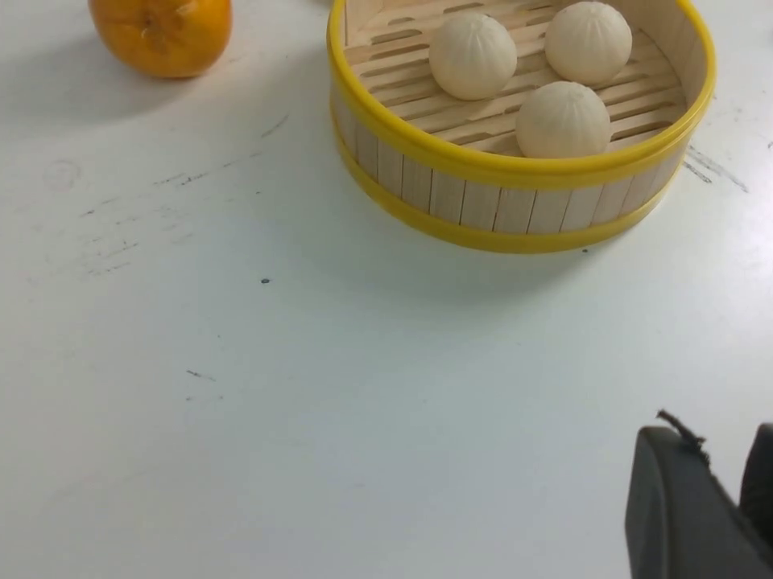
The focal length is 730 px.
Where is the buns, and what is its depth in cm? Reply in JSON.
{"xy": [561, 119], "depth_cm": 38.1}
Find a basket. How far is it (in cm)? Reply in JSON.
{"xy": [518, 171], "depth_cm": 35.8}
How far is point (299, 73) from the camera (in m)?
0.486
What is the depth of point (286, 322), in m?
0.375
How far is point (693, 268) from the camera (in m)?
0.417
